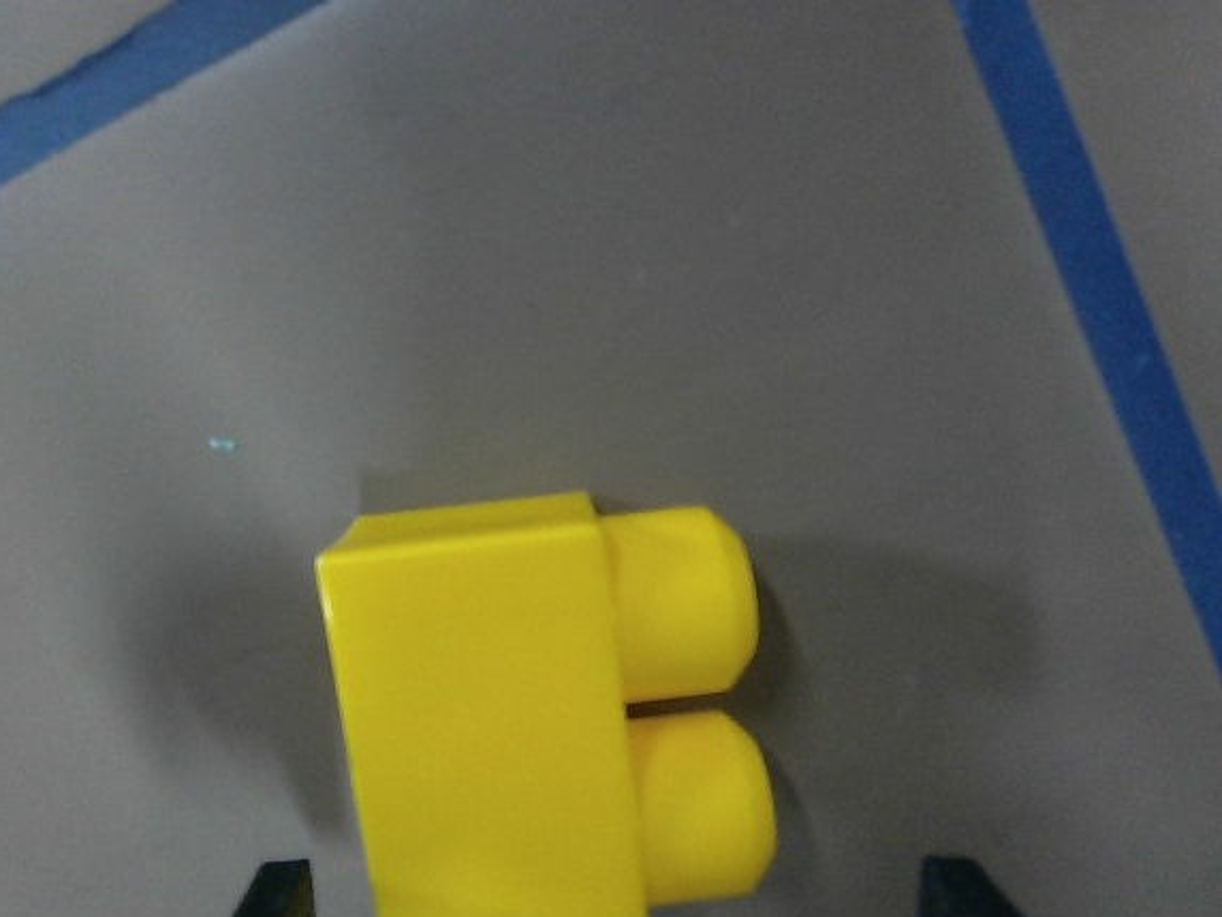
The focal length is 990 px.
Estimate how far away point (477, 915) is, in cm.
13.7
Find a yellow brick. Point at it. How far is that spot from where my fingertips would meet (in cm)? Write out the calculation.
Where the fingertips would meet: pixel (620, 872), depth ≈ 16.0 cm
Yellow brick: pixel (518, 736), depth ≈ 13.3 cm
Ahead = object depth - fingertip depth = 13.3 - 16.0 = -2.7 cm
Right of the fingertips ≈ -1.6 cm
Down from the fingertips ≈ -2.8 cm
Straight-line distance = √(ahead² + right² + down²) = √((-2.7)² + (-1.6)² + (-2.8)²) = 4.2 cm
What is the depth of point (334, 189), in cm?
15.1
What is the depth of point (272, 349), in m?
0.156
